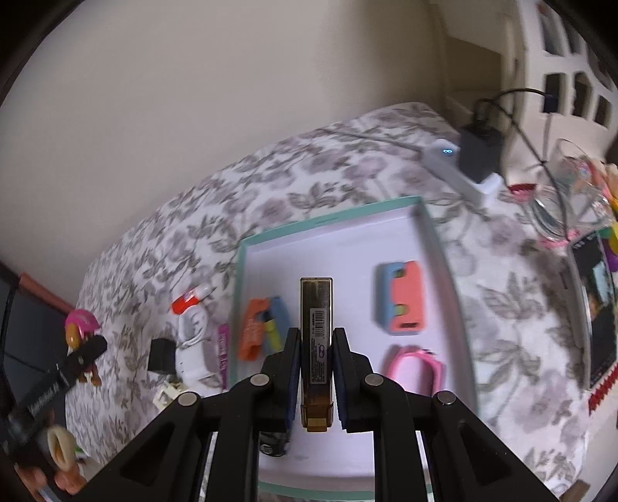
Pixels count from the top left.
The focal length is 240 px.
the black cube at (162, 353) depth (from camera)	0.27 metres
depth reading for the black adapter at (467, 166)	0.22 metres
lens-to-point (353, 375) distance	0.08 metres
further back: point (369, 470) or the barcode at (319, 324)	point (369, 470)
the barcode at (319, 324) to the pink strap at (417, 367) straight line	0.14 metres
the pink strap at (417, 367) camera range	0.19 metres
